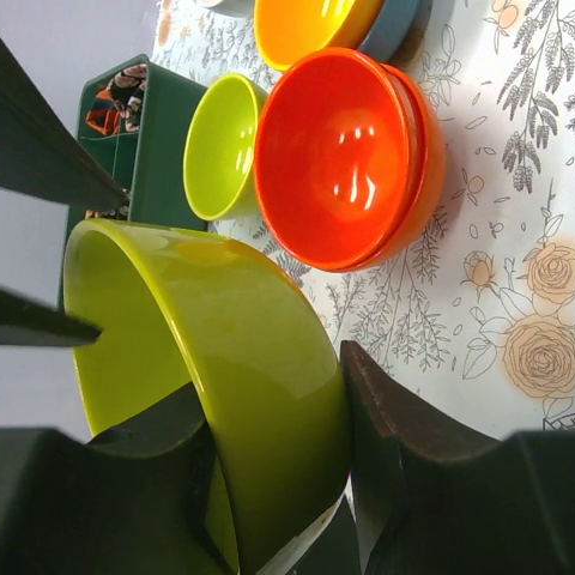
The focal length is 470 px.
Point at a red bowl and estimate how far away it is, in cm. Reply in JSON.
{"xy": [334, 149], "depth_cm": 28.1}
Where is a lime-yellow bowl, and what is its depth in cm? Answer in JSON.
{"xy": [191, 306], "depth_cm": 8.9}
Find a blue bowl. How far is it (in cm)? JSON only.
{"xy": [391, 26], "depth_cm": 26.8}
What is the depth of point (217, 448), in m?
0.07
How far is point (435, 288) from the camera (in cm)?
27.3
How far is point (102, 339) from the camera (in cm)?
16.5
